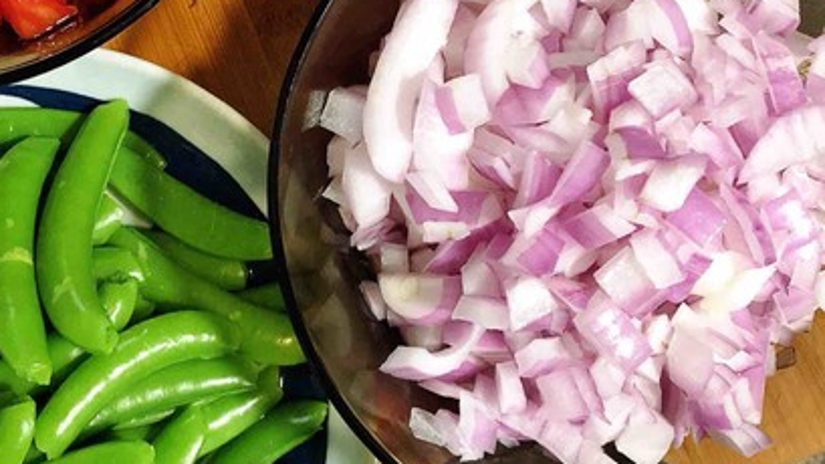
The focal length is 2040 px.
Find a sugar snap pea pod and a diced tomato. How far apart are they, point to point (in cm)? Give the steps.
Sugar snap pea pod: pixel (77, 230), depth ≈ 56.7 cm
Diced tomato: pixel (31, 7), depth ≈ 55.0 cm
Offset across the image ≈ 6.3 cm
Depth offset = 56.7 − 55.0 = 1.7 cm
Total distance = √(offset across the image² + depth offset²) = √(6.3² + 1.7²) = 6.5 cm
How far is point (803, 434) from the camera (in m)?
0.569
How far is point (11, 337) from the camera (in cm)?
55.8
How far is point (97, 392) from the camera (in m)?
0.564
